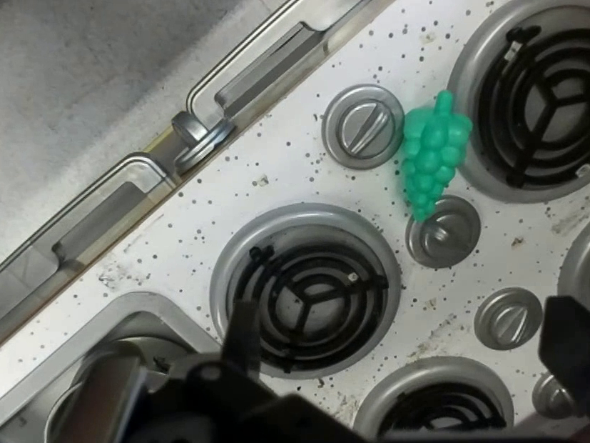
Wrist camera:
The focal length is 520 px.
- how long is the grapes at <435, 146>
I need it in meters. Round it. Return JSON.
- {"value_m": 0.08}
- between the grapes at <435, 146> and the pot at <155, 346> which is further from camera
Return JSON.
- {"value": "pot"}
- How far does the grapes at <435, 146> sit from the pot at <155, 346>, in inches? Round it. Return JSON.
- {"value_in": 10}
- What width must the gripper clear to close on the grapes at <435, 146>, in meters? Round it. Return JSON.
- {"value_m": 0.04}
